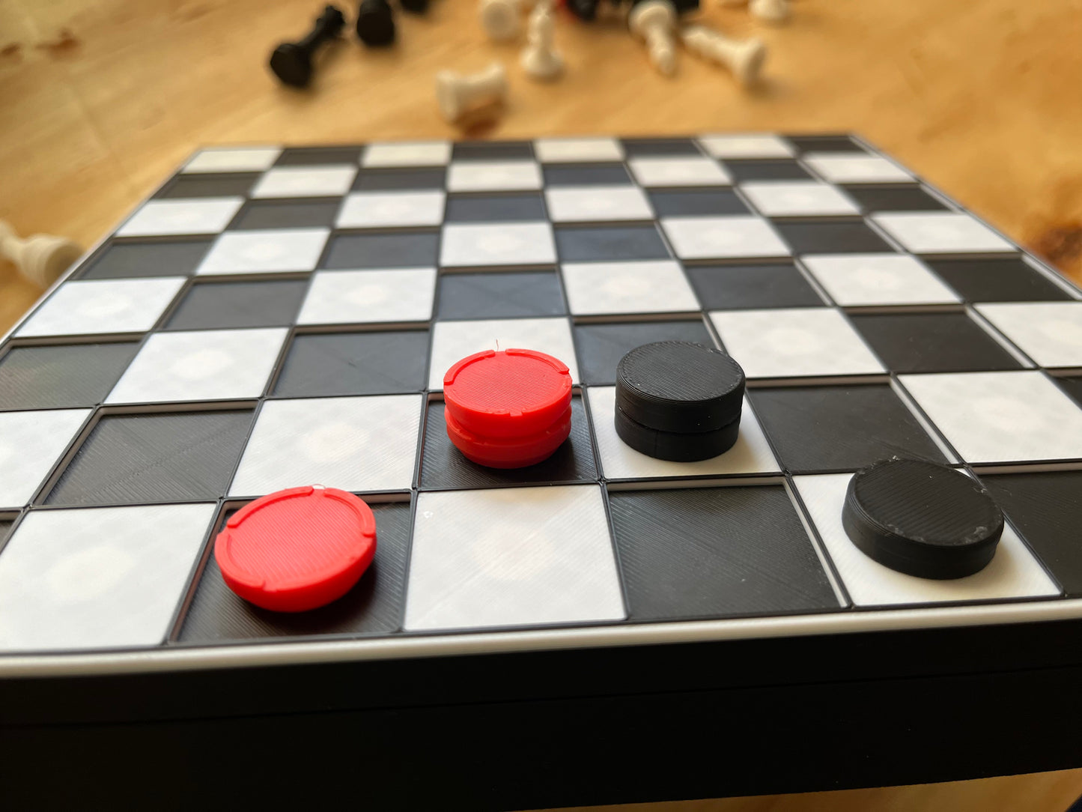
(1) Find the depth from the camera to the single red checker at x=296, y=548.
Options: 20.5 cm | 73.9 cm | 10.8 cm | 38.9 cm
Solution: 10.8 cm
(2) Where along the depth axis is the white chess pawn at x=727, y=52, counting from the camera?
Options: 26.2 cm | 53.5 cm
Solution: 26.2 cm
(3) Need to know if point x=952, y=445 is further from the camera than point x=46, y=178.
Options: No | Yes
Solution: No
